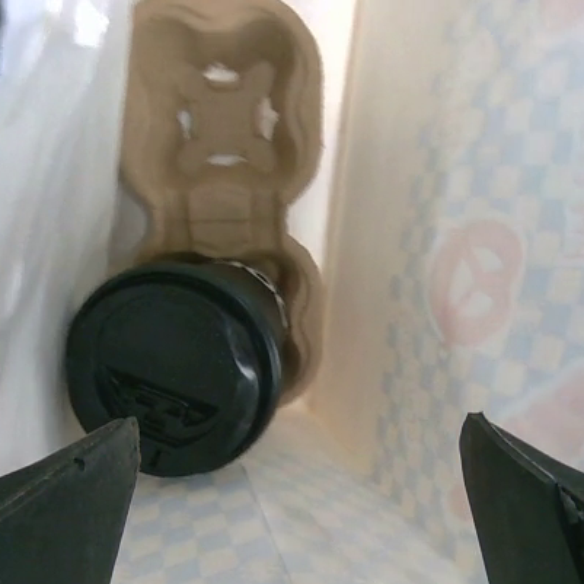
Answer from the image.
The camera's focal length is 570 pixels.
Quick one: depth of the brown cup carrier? approximately 33.1 centimeters
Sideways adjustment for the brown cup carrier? left: 4.8 centimeters
